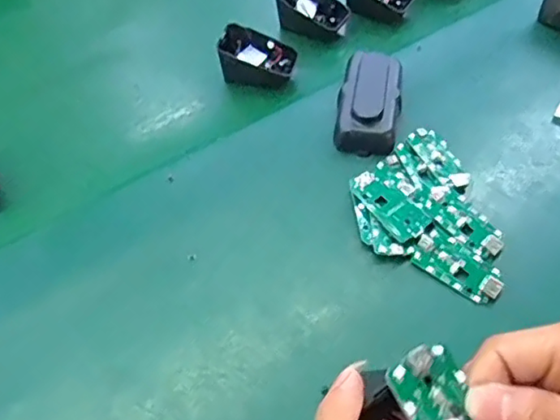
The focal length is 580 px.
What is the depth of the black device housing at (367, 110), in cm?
49.1
